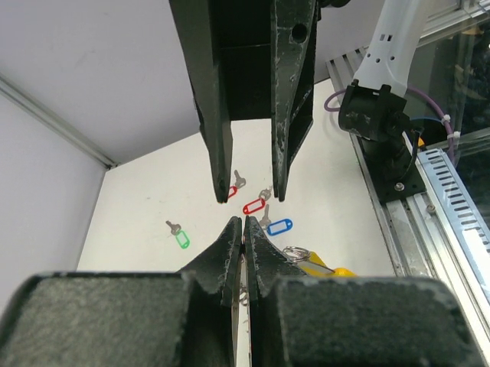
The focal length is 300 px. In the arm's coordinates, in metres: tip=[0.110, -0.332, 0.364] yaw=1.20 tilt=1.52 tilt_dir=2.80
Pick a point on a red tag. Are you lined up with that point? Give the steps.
Red tag: pixel (257, 204)
Where the gripper would land if lowered straight down: (364, 338)
Gap right in the picture ≈ -0.149 m
Gap up in the picture ≈ 0.247 m
Picture right, in the arm's axes = (cos(yaw), sin(yaw)) = (cos(1.20), sin(1.20)) = (0.362, 0.932)
Picture up, in the arm's axes = (-sin(yaw), cos(yaw)) = (-0.932, 0.362)
Move = gap right · picture right + gap up · picture up = -0.149 · (0.362, 0.932) + 0.247 · (-0.932, 0.362) = (-0.284, -0.049) m
Goal = tip + move = (0.110, -0.332) + (-0.284, -0.049) = (-0.174, -0.381) m
Distance to move = √((-0.284)² + (-0.049)²) = 0.288 m
Lined up (within 0.02 m)? 0.288 ≥ 0.02, so no
